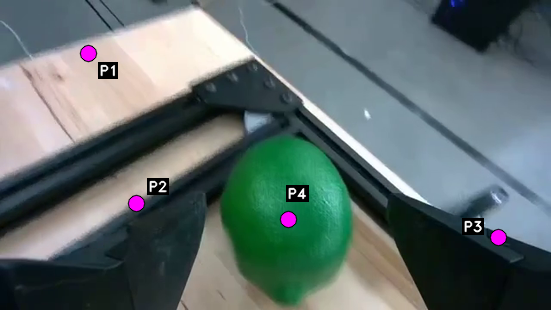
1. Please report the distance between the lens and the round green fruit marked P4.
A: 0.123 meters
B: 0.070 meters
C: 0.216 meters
A
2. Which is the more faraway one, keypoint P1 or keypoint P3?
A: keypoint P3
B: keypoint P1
B
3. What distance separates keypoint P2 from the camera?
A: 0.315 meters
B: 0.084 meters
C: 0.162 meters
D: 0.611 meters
C
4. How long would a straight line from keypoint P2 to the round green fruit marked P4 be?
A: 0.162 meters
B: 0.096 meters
B
